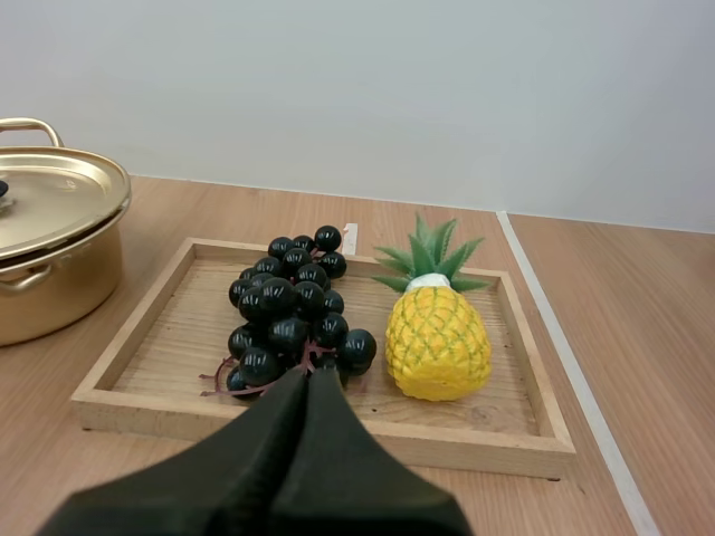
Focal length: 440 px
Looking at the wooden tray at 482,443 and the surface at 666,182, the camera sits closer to the wooden tray at 482,443.
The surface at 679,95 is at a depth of 41 cm.
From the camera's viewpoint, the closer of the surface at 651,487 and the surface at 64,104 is the surface at 651,487.
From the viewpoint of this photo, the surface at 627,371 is 30 cm away.
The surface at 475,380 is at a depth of 23 cm.
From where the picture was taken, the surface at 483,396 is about 27 cm away.
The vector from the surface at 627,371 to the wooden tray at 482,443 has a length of 15 cm.
